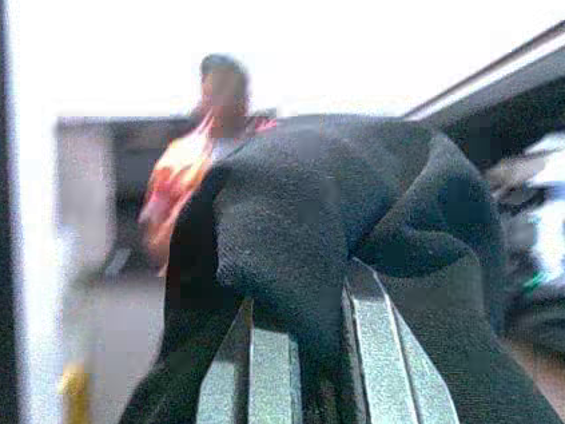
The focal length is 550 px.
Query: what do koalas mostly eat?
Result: eucalyptus leaves
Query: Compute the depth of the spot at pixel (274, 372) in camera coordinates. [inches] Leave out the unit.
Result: 2.9
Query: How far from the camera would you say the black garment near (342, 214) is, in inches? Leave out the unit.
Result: 4.1
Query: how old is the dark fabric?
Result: Can't tell its age from a photo.
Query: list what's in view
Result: dark cloth, gripper fingers, blurry person in the background
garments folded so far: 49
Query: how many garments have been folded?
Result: 49 garments
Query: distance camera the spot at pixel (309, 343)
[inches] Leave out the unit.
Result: 3.2
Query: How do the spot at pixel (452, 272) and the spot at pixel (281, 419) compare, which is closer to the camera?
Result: spot at pixel (281, 419)
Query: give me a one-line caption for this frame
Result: A gripper holds up a piece of dark fabric in front of a blurred background.
